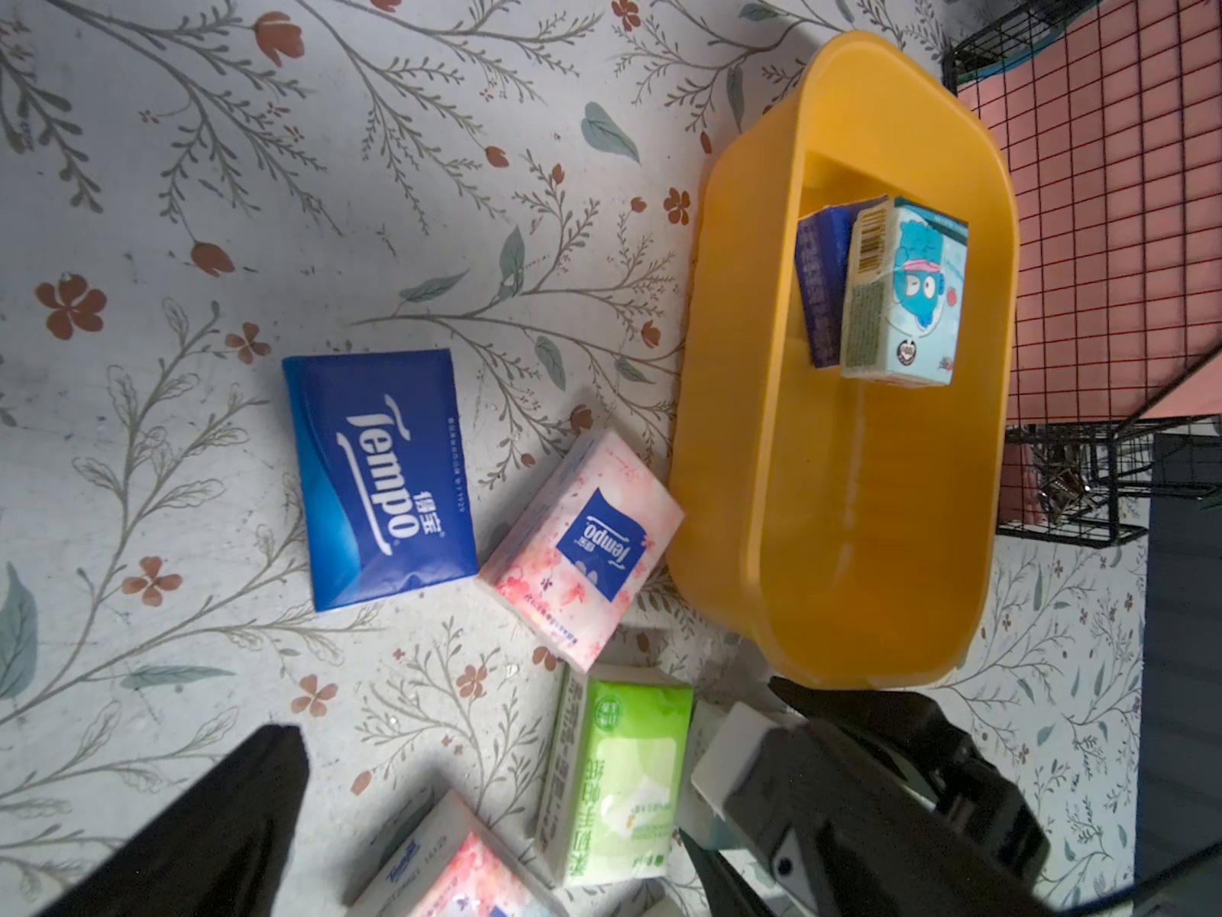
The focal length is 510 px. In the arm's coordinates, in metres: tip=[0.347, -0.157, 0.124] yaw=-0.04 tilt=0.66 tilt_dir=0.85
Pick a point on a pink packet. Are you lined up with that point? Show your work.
Pink packet: pixel (575, 558)
Where the gripper would land, going straight down: (408, 610)
Offset right in the picture ≈ 0.055 m
Offset up in the picture ≈ 0.018 m
Picture right, in the arm's axes = (cos(yaw), sin(yaw)) = (cos(-0.04), sin(-0.04)) = (0.999, -0.040)
Picture up, in the arm's axes = (-sin(yaw), cos(yaw)) = (0.040, 0.999)
Move = offset right × picture right + offset up × picture up = 0.055 × (0.999, -0.040) + 0.018 × (0.040, 0.999) = (0.056, 0.016) m
Target = tip + move = (0.347, -0.157) + (0.056, 0.016) = (0.403, -0.141) m
Distance to move = √(0.056² + 0.016²) = 0.058 m
Lined up (within 0.02 m)? 0.058 ≥ 0.02, so no
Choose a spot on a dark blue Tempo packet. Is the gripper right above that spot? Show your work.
Dark blue Tempo packet: pixel (377, 428)
Where the gripper would land, going straight down: (408, 610)
Offset right in the picture ≈ -0.016 m
Offset up in the picture ≈ 0.061 m
Picture right, in the arm's axes = (cos(yaw), sin(yaw)) = (cos(-0.04), sin(-0.04)) = (0.999, -0.040)
Picture up, in the arm's axes = (-sin(yaw), cos(yaw)) = (0.040, 0.999)
Move = offset right × picture right + offset up × picture up = -0.016 × (0.999, -0.040) + 0.061 × (0.040, 0.999) = (-0.014, 0.062) m
Target = tip + move = (0.347, -0.157) + (-0.014, 0.062) = (0.333, -0.095) m
Distance to move = √((-0.014)² + 0.062²) = 0.064 m
Lined up (within 0.02 m)? 0.064 ≥ 0.02, so no
